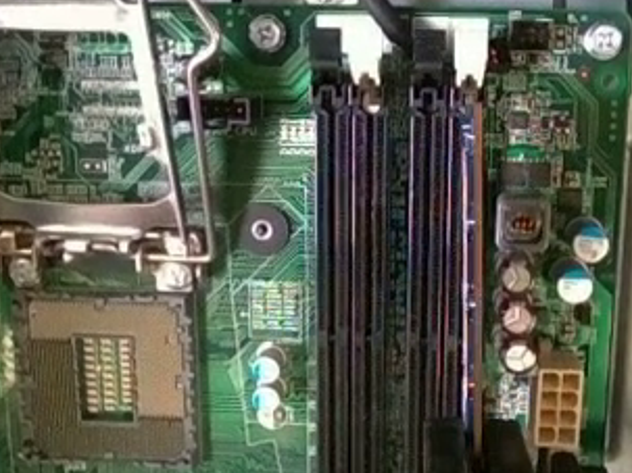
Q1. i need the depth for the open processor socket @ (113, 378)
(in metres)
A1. approx. 0.203 metres

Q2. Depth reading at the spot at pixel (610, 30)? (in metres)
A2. approx. 0.168 metres

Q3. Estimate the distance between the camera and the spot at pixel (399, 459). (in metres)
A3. approx. 0.191 metres

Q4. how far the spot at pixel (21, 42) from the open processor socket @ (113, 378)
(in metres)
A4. approx. 0.079 metres

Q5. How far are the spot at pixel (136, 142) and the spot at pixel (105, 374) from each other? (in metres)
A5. approx. 0.056 metres

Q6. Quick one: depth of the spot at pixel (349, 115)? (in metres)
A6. approx. 0.176 metres

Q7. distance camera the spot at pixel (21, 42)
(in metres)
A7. approx. 0.187 metres

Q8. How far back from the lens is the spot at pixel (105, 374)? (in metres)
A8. approx. 0.203 metres

